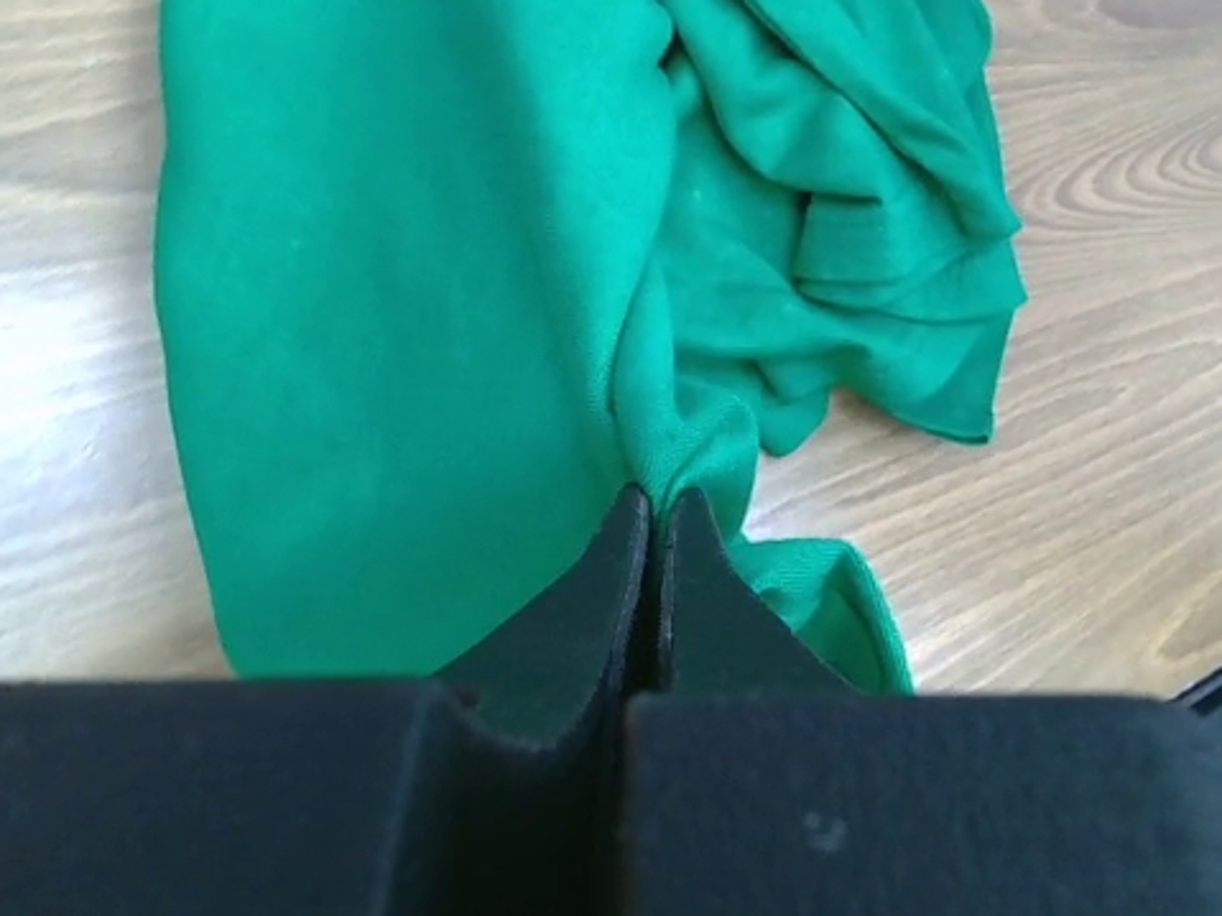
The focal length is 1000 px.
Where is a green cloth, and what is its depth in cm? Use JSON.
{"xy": [582, 151], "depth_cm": 20.8}
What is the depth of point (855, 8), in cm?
27.0
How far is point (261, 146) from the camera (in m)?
0.22
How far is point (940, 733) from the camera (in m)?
0.03
